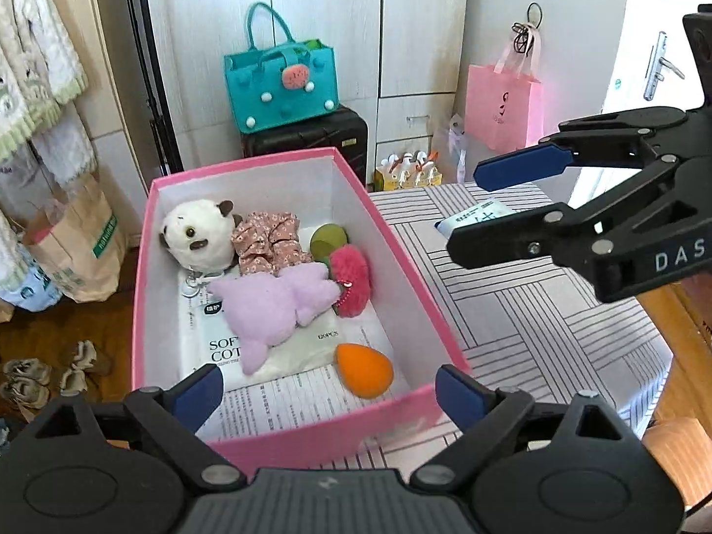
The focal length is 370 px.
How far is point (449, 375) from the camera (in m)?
0.123
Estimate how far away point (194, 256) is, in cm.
34.4
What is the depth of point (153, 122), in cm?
113.6
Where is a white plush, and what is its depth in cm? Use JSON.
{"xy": [196, 230], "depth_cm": 33.3}
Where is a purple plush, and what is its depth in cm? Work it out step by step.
Pixel: (265, 307)
Endpoints: (230, 328), (336, 283)
Apparent span = sqrt((336 - 230)^2 + (328 - 283)^2) = 115 px
Real span ≈ 10.1 cm
Depth = focal length * real span / apparent span = 370 * 10.1 / 115 = 32.5 cm
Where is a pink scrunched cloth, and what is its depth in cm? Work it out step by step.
Pixel: (265, 239)
Endpoints: (236, 253), (298, 231)
Apparent span = sqrt((298 - 236)^2 + (253 - 231)^2) = 66 px
Real span ≈ 7.3 cm
Depth = focal length * real span / apparent span = 370 * 7.3 / 66 = 40.9 cm
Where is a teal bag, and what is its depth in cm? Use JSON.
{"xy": [284, 84], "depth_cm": 83.3}
